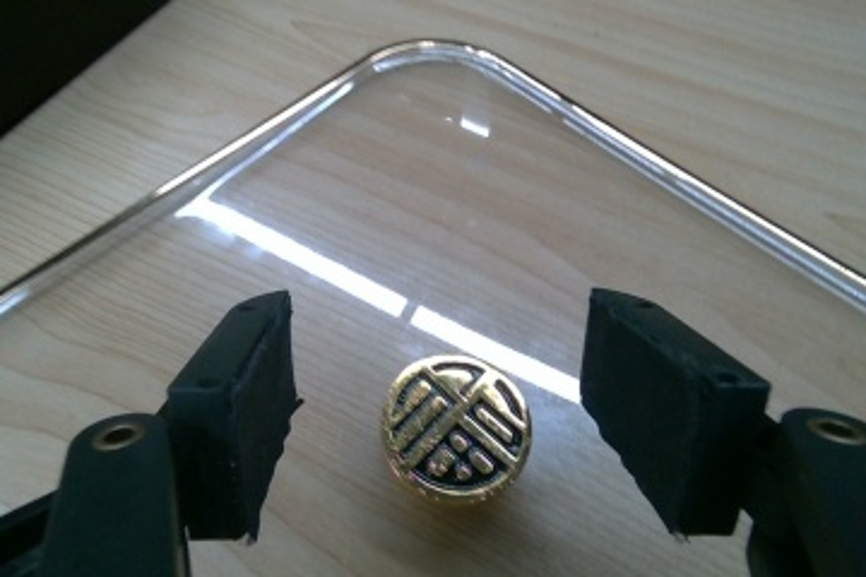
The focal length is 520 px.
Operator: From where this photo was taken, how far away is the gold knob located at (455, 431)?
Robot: 11 centimeters
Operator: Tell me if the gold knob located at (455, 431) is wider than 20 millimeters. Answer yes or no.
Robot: Yes
